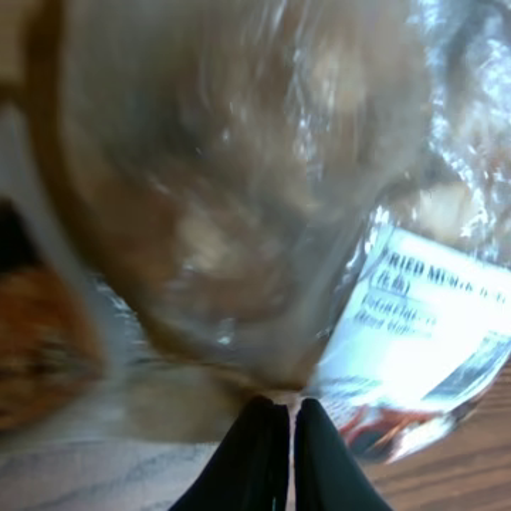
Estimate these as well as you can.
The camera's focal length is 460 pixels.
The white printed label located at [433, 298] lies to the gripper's right.
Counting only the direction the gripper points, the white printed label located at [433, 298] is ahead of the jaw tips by 3 centimeters.
